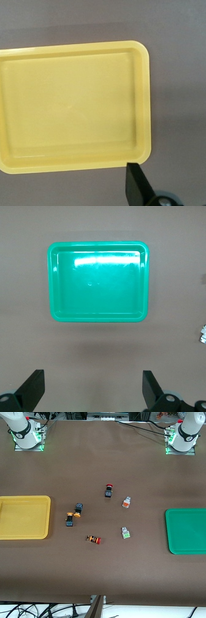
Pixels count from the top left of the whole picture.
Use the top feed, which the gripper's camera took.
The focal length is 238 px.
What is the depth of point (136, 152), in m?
0.514
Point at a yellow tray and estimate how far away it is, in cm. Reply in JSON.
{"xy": [67, 108], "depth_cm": 51.4}
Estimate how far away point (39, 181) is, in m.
0.538
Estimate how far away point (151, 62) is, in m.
0.502
